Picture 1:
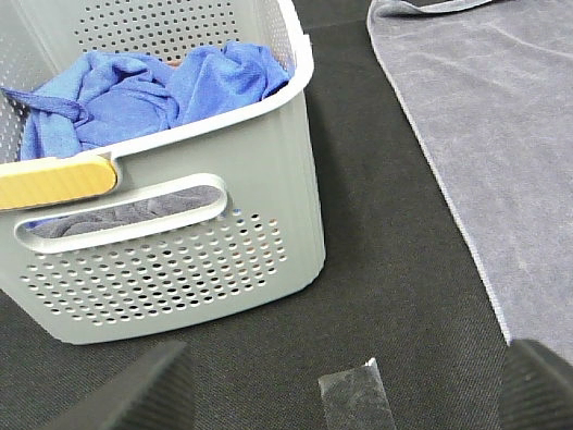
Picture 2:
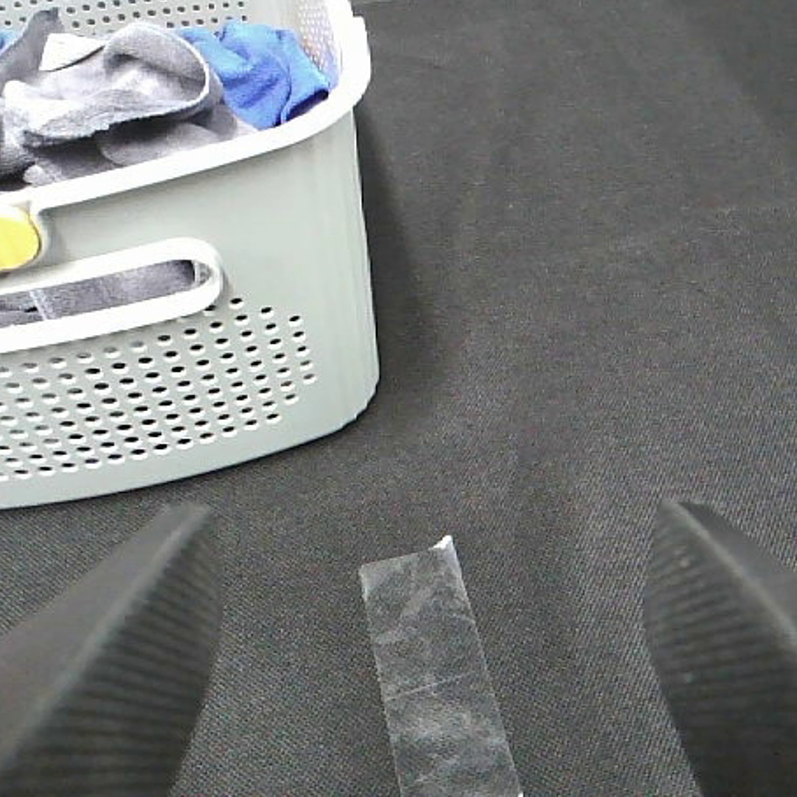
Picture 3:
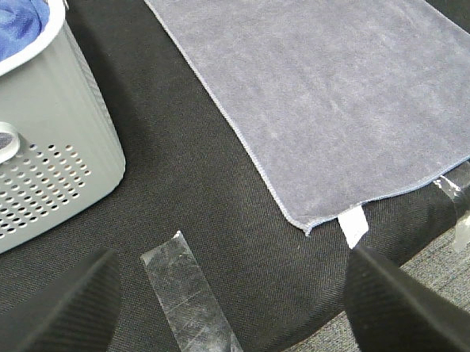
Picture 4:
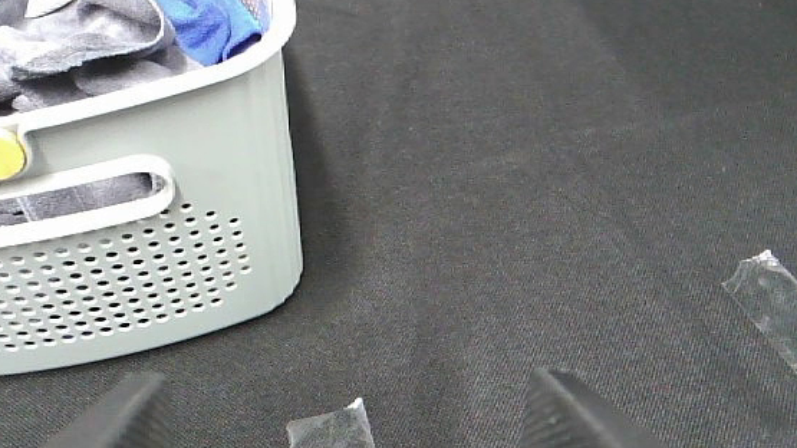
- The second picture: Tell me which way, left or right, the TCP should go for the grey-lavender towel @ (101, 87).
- left
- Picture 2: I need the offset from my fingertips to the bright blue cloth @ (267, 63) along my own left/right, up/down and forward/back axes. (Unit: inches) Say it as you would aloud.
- left by three inches, up by two inches, forward by seventeen inches
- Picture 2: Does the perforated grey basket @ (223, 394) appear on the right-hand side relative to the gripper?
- no
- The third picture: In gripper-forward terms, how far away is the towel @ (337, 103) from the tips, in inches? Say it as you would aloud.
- thirteen inches
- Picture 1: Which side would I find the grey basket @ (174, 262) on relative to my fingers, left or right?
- left
